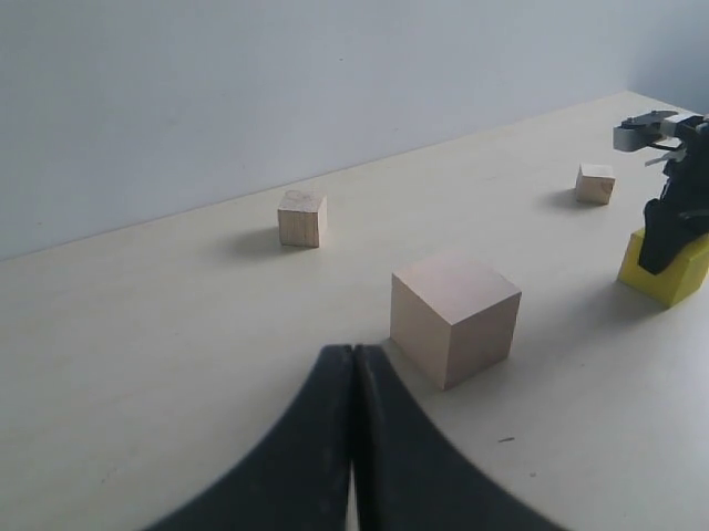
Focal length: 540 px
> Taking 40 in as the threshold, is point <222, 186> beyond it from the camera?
Nope.
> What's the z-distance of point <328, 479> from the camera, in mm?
Approximately 69 mm.
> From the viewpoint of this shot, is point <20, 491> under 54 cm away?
Yep.
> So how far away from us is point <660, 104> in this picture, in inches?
That's 40.5 in.
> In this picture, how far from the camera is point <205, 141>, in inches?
Close to 27.5 in.
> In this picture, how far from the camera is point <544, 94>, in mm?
Approximately 972 mm.
